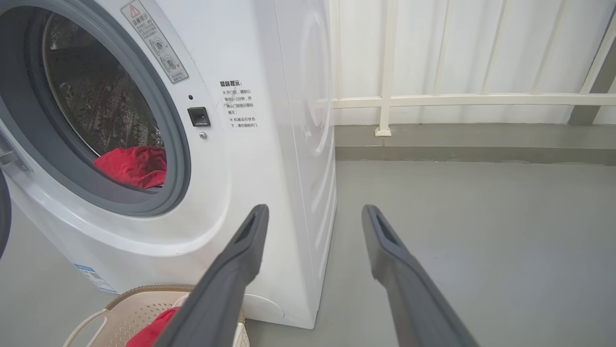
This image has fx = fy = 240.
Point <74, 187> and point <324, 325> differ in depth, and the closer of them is point <74, 187>.
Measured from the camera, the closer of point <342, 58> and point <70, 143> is point <70, 143>.
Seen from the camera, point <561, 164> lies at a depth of 33.7 inches.
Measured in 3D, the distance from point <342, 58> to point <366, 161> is 17.2 inches.
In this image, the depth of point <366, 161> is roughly 40.5 inches.
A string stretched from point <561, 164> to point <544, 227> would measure 17.1 inches.
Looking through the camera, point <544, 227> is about 24.6 inches away.
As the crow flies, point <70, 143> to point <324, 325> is 23.4 inches.
